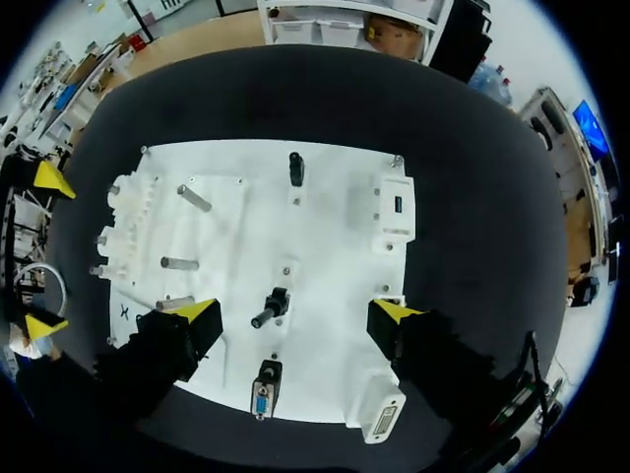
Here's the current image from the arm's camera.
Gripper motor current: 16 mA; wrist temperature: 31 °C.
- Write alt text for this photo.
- A wide-angle view of a white board with connectors and pegs on a dark table in a workshop.
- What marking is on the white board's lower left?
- A small dark X-like mark
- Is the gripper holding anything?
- No, nothing can be seen held between the gripper's yellow-tipped fingers.
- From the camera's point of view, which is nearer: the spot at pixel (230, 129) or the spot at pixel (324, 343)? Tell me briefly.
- Looks like the spot at pixel (324, 343).
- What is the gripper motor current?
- 16 mA
